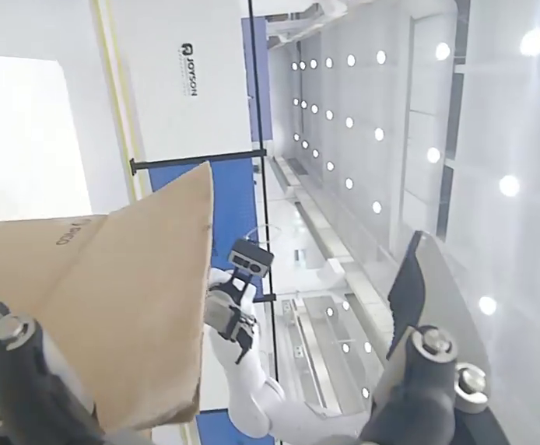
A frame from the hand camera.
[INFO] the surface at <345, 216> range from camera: 8.2 m
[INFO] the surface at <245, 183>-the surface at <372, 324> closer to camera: the surface at <245, 183>
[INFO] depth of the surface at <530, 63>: 4.6 m
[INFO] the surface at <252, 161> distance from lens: 3.1 m
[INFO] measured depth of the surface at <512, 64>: 4.9 m
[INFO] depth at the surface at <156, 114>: 2.9 m
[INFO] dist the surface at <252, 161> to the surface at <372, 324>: 4.8 m
